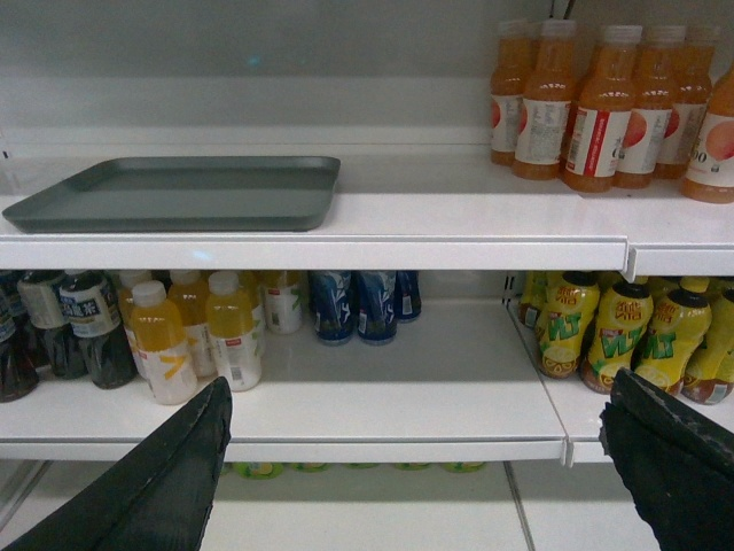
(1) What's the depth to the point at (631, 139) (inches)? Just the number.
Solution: 23.9
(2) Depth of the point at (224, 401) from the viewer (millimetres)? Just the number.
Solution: 94
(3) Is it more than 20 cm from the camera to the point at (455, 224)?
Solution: Yes
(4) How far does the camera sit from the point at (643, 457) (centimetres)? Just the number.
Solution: 8.6
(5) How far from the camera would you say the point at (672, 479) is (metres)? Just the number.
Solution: 0.080
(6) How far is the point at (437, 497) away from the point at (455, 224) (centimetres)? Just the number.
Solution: 55.9
